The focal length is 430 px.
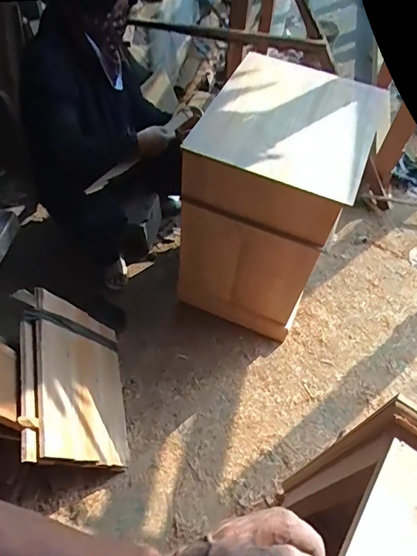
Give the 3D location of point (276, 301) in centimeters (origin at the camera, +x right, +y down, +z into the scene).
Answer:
(23.0, 7.9, 144.8)

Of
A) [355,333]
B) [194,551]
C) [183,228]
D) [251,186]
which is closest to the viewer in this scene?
[194,551]

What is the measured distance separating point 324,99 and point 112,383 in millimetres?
1090

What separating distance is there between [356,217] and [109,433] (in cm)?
137.0

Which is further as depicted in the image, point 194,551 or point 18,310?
point 18,310

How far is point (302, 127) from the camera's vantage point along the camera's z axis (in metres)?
1.10

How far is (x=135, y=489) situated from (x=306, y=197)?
3.313 ft

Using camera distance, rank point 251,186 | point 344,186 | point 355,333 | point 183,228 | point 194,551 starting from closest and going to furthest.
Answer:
point 194,551 → point 344,186 → point 251,186 → point 183,228 → point 355,333

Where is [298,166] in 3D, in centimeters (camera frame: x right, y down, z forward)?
(21.0, -26.0, 99.6)

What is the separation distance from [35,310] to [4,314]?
0.08m

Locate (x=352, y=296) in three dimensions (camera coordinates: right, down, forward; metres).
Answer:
(0.572, 0.075, 1.698)

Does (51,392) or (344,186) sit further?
(51,392)

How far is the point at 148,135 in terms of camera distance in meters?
1.23

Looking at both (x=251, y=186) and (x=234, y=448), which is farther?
(x=234, y=448)

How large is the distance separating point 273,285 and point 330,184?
0.50 metres

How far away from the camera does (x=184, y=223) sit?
1.33m

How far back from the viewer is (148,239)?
1772mm

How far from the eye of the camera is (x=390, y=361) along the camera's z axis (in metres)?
1.54

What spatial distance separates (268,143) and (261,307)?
2.066 ft

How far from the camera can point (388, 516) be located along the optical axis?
0.36 meters

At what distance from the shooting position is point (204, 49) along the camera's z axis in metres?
2.39

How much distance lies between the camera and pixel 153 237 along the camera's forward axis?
5.889 ft

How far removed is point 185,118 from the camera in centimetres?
130.4
